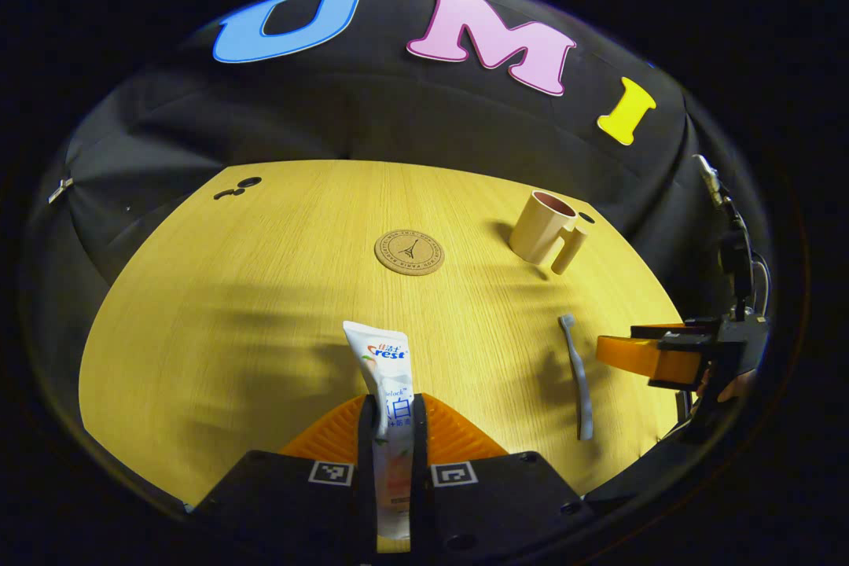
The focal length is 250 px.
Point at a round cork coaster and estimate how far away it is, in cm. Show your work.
Pixel: (408, 251)
Endpoints: (374, 249), (443, 256)
Apparent size = sqrt((443 - 374)^2 + (256 - 249)^2) = 69 px
Actual size ≈ 9.1 cm
Depth = focal length * actual size / apparent size = 250 * 9.1 / 69 = 33.0 cm
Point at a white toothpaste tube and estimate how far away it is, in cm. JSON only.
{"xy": [385, 369], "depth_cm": 13.0}
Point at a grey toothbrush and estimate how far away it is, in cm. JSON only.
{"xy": [577, 373], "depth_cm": 22.5}
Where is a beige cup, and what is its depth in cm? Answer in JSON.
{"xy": [540, 229], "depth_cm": 30.2}
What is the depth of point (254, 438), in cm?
15.3
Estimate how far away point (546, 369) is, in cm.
23.2
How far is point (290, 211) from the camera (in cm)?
35.8
